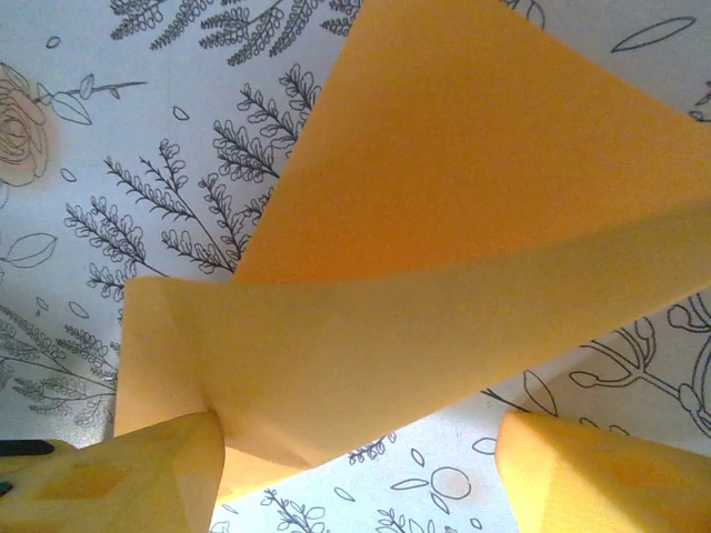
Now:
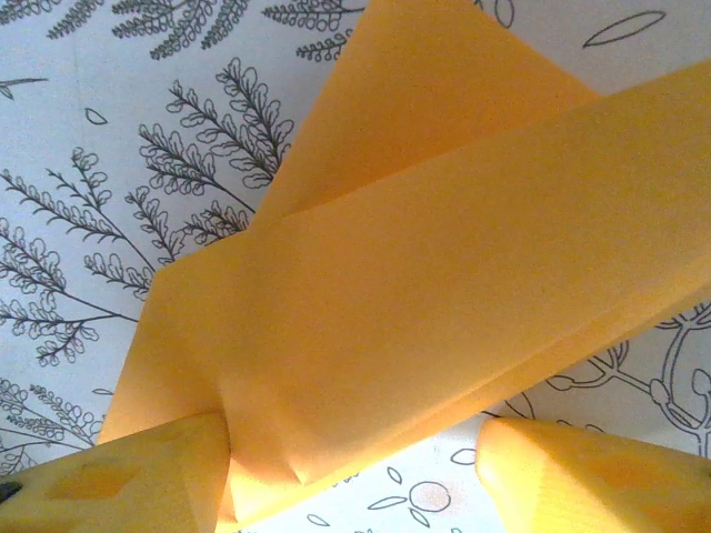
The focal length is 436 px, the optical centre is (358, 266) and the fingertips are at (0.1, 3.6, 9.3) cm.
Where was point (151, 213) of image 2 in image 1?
[218, 197]
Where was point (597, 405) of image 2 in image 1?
[622, 406]
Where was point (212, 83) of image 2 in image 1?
[276, 86]
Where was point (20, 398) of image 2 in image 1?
[102, 352]
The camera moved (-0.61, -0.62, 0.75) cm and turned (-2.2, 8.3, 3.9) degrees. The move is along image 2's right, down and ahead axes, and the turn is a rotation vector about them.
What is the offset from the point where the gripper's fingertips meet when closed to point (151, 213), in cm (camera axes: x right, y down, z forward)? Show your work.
Match in image 1: (218, 197)
Lens distortion: small
Without the rotation = (218, 197) rotated by (2.2, -8.3, -3.9) degrees = (138, 188)
Parallax in y = 188 - 213 = -25 px
Pixels from centre = 188 - 266 = -78 px
Depth = (focal length * move down - pixels from centre * move ahead) / parallax = (436 * (-0.62) - (-78) * 0.75) / (-25) = (-270.32 - (-58.5)) / (-25) = -211.82 / (-25) = 8.5 cm
Right of the camera = (x - centre x) * depth / focal length = (151 - 358) * 8.5 / 436 = -4.0 cm
Down from the camera = (y - centre y) * depth / focal length = (213 - 266) * 8.5 / 436 = -1.0 cm
Offset = (right, down, depth) - fingertips = (-4.0, -1.0, 8.5) - (0.1, 3.6, 9.3) = (-4.1, -4.6, -0.8) cm
Between the fingers? no
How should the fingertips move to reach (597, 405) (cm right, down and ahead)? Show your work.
Match in image 1: (622, 406)
Lens distortion: small
Without the rotation = (622, 406) rotated by (2.2, -8.3, -3.9) degrees = (547, 364)
Parallax in x = 547 - 597 = -50 px
Pixels from centre = 547 - 358 = 189 px
Depth = (focal length * move right - pixels from centre * move ahead) / parallax = (436 * (-0.61) - 189 * 0.75) / (-50) = (-265.96 - 141.75) / (-50) = -407.71 / (-50) = 8.2 cm
Right of the camera = (x - centre x) * depth / focal length = (597 - 358) * 8.2 / 436 = 4.5 cm
Down from the camera = (y - centre y) * depth / focal length = (405 - 266) * 8.2 / 436 = 2.6 cm
Offset = (right, down, depth) - fingertips = (4.5, 2.6, 8.2) - (0.1, 3.6, 9.3) = (4.4, -1.0, -1.1) cm
Between the fingers? maybe
